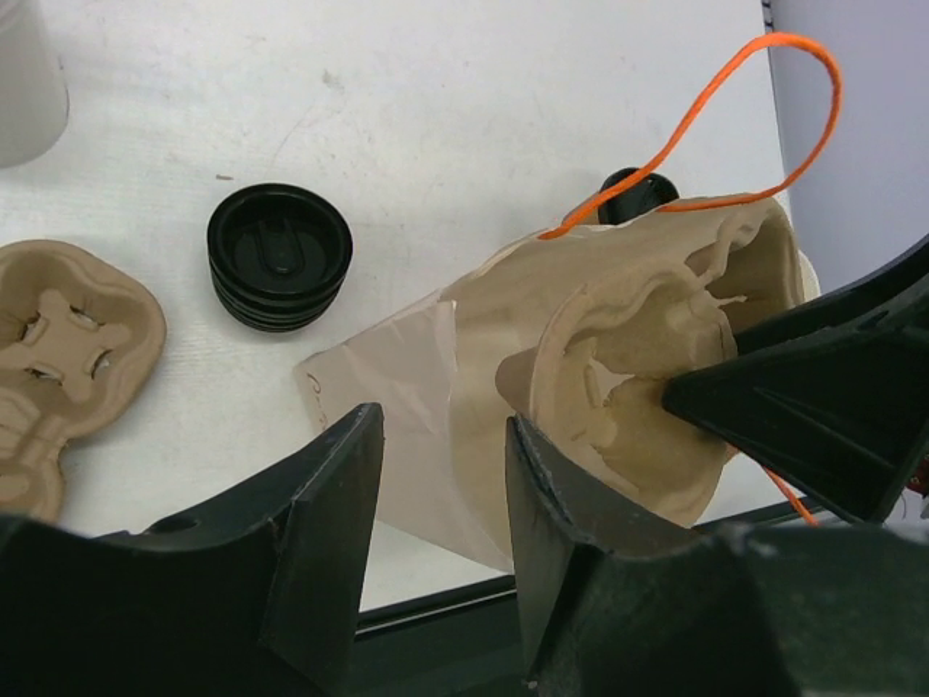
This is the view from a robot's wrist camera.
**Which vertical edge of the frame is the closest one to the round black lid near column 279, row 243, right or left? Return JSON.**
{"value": "left"}

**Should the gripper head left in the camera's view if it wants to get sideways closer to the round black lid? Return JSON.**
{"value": "yes"}

